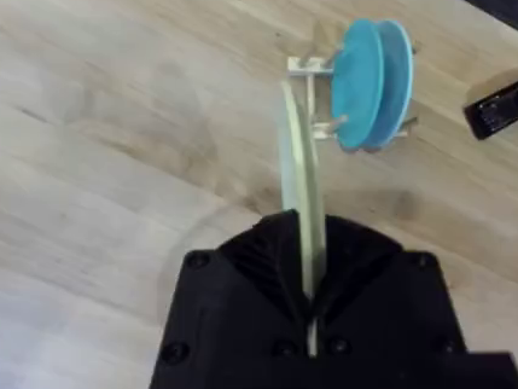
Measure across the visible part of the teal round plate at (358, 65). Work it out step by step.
Actual size ≈ 11.5 cm
Opposite edges: (358, 19), (358, 147)
Apparent size = 147 - 19 = 128 px
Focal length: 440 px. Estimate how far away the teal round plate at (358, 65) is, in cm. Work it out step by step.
Distance from the camera = focal length · actual size / apparent size = 440 · 11.5 / 128 = 39.5 cm
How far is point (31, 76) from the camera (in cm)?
41.3
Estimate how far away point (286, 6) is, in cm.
46.4
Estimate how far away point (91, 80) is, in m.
0.423
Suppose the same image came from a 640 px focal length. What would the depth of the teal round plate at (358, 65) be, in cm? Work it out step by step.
Distance from the camera = focal length · actual size / apparent size = 640 · 11.5 / 128 = 57.5 cm
